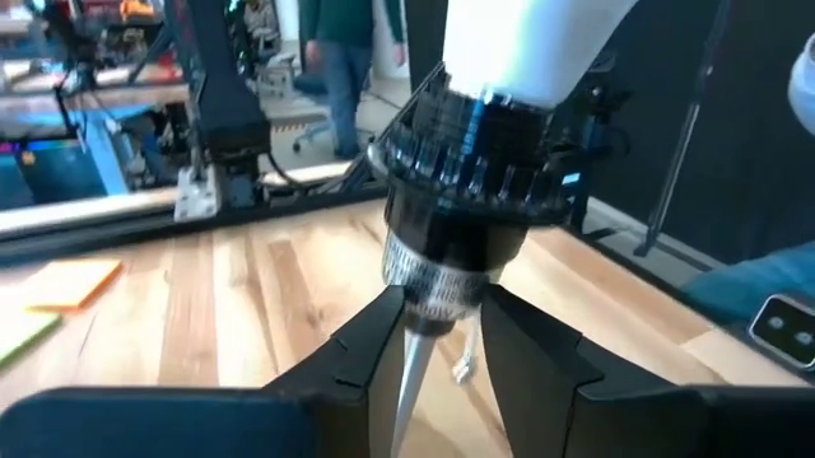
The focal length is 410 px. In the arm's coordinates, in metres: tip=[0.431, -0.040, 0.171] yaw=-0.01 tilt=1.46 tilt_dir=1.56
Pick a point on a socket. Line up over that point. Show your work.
Socket: at (465, 144)
Where the gripper would land: (448, 304)
Offset right in the image ≈ 0.004 m
Offset up in the image ≈ 0.001 m
Image right, in the arm's axes = (cos(yaw), sin(yaw)) = (cos(-0.01), sin(-0.01)) = (1.000, -0.010)
Image up, in the arm's axes = (-sin(yaw), cos(yaw)) = (0.010, 1.000)
Move = offset right · image right + offset up · image up = 0.004 · (1.000, -0.010) + 0.001 · (0.010, 1.000) = (0.004, 0.001) m
Target = tip + move = (0.431, -0.040) + (0.004, 0.001) = (0.435, -0.039) m
Distance to move = √(0.004² + 0.001²) = 0.004 m
Already lined up (within 0.02 m)? 0.004 < 0.02, so yes
